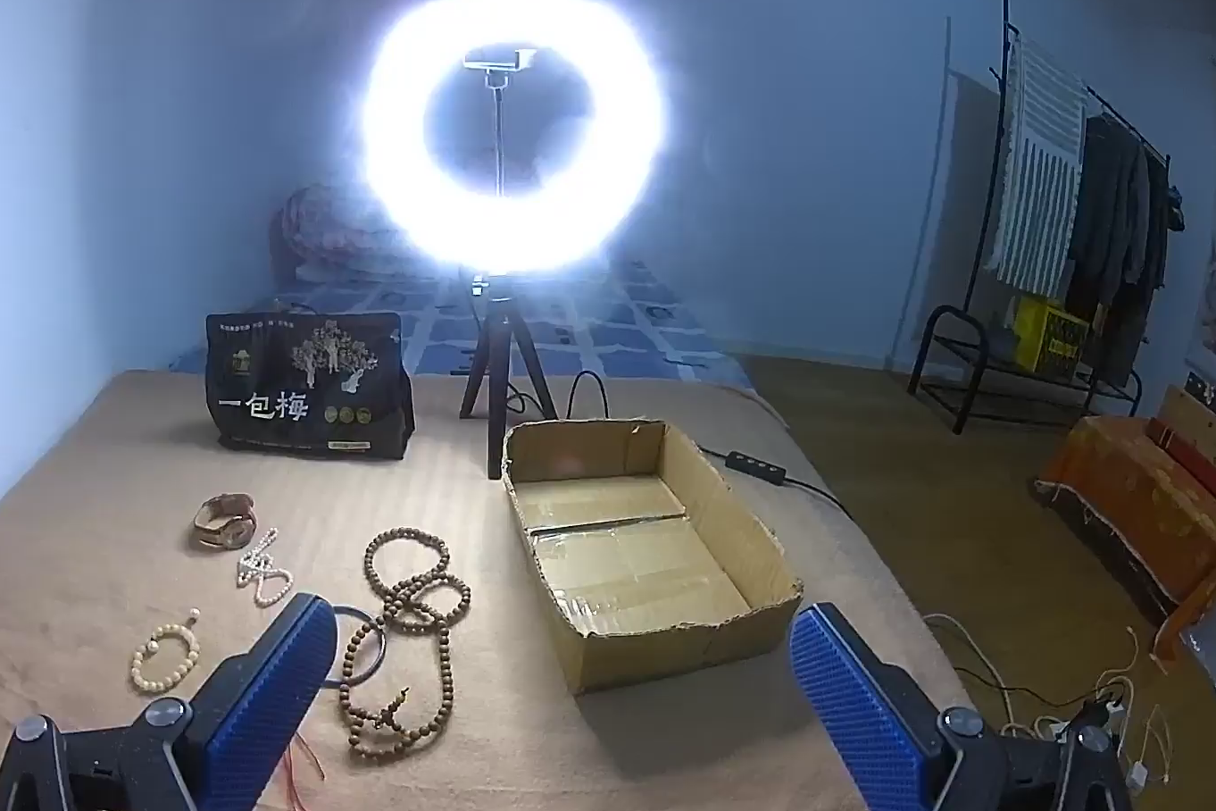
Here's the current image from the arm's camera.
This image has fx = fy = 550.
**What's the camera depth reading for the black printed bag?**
around 54 cm

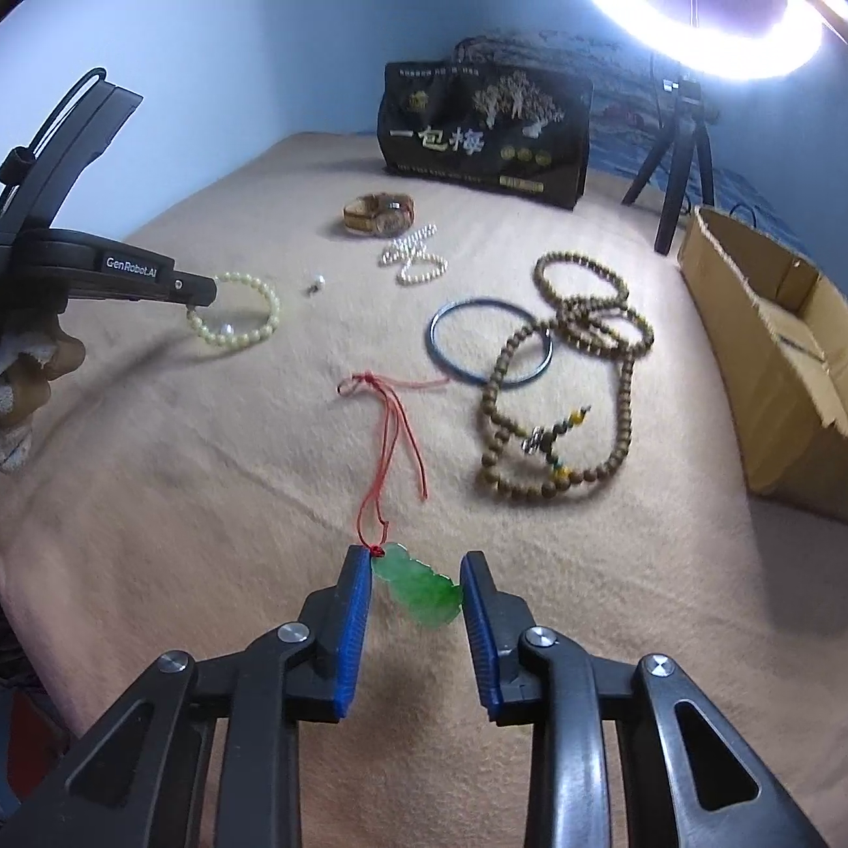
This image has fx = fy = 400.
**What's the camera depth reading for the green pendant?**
around 11 cm

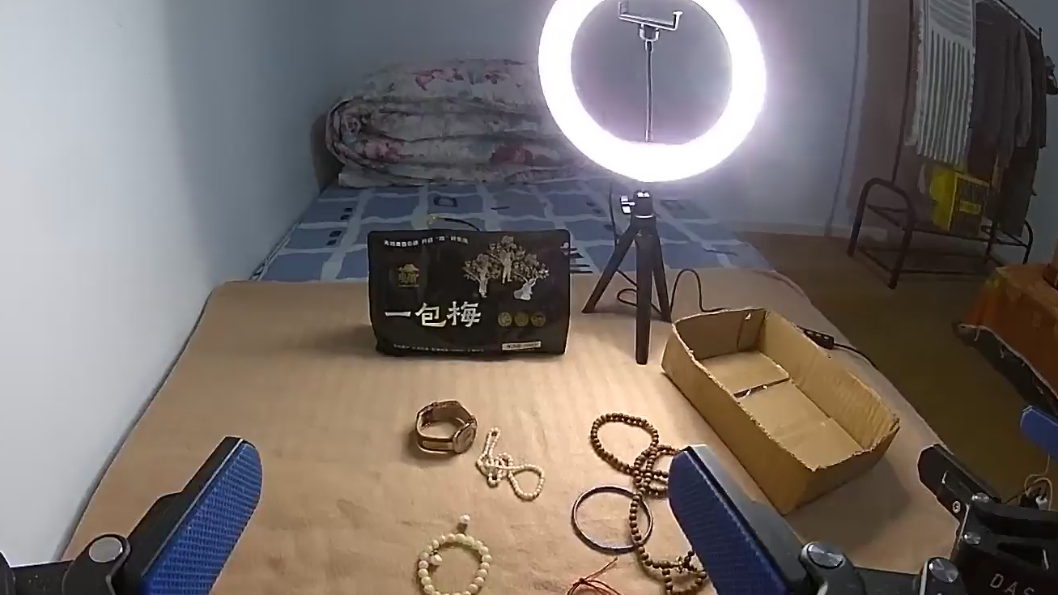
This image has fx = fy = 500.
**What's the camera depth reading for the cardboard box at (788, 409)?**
around 48 cm

